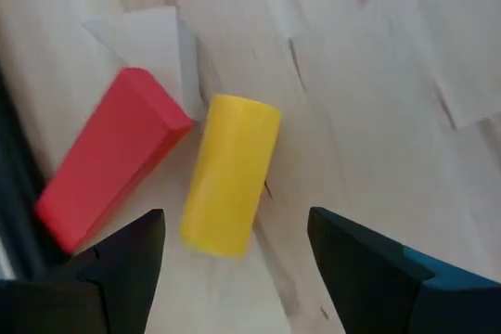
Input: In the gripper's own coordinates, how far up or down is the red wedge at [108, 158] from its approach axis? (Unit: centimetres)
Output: For the arm to point straight at the red wedge at [108, 158], its up/down shift in the gripper's frame is 2.1 centimetres up.
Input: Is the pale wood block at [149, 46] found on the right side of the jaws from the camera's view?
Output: nope
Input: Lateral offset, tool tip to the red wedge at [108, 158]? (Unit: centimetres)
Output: 4.8 centimetres left to line up with the red wedge at [108, 158].
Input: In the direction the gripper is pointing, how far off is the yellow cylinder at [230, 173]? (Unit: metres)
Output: Approx. 0.008 metres.
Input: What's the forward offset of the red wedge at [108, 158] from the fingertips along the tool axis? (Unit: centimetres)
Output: 1.2 centimetres more.
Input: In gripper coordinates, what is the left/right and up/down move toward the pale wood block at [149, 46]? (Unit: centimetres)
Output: To line the gripper up with the pale wood block at [149, 46] in its own frame, it should move 3.2 centimetres left and 6.0 centimetres up.
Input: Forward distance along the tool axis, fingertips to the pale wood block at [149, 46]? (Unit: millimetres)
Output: Close to 25 millimetres.
